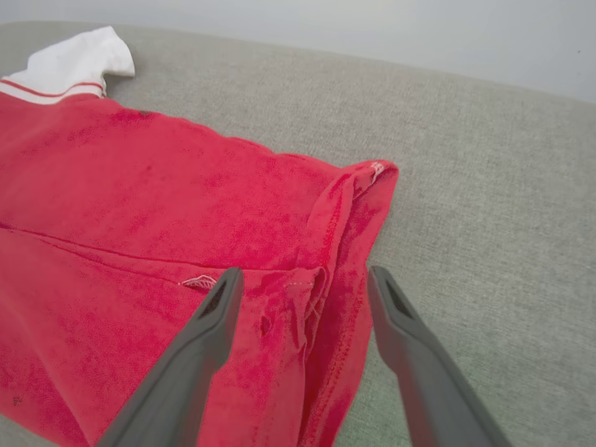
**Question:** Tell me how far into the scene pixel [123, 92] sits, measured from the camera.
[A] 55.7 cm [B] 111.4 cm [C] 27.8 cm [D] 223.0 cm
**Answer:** C

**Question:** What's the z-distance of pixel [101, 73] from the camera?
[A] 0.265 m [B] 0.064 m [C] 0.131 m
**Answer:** A

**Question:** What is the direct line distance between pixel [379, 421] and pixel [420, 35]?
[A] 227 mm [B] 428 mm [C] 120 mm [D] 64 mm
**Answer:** B

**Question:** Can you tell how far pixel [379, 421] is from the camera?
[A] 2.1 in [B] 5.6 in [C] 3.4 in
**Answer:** B

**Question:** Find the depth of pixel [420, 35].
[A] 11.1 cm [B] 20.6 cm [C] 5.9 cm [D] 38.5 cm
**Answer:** D

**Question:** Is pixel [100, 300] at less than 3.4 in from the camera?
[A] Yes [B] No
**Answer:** B

